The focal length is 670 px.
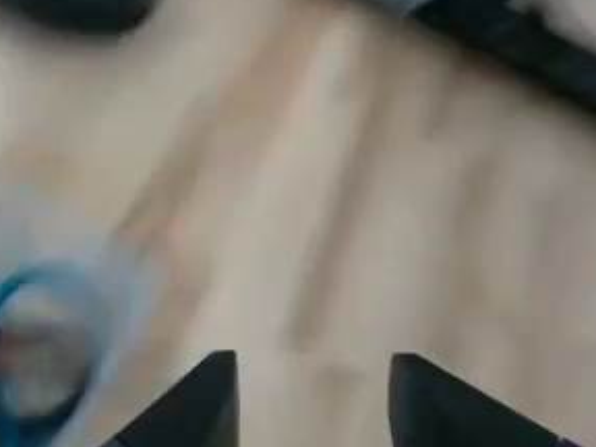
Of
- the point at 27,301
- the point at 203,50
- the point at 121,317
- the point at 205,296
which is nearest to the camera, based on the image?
the point at 27,301

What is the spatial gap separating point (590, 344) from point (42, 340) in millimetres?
322

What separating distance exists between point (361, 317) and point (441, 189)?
0.116 meters

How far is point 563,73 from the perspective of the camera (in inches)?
20.27

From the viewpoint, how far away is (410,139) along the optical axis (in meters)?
0.453

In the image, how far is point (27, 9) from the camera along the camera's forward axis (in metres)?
0.386

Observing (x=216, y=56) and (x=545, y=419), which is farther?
(x=216, y=56)

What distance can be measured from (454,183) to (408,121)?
5.2cm

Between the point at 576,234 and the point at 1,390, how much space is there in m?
0.373

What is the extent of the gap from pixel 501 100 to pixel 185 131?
244mm

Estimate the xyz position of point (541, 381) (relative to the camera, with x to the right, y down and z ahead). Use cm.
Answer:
(14.0, 9.2, 39.3)

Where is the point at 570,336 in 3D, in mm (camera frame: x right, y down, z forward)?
(166, 70, 418)

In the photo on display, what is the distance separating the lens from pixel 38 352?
297mm

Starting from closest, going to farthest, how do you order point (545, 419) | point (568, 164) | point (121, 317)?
point (121, 317) → point (545, 419) → point (568, 164)

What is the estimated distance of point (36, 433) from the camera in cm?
27.0

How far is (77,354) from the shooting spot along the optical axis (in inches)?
11.94

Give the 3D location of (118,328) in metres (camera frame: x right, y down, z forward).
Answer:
(-0.088, 0.051, 0.321)

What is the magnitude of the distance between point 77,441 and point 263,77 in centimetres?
25.2

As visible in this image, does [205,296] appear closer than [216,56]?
Yes

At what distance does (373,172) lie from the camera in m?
0.427

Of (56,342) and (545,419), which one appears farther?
(545,419)

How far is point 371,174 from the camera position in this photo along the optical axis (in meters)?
0.425

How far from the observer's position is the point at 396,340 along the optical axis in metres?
0.372
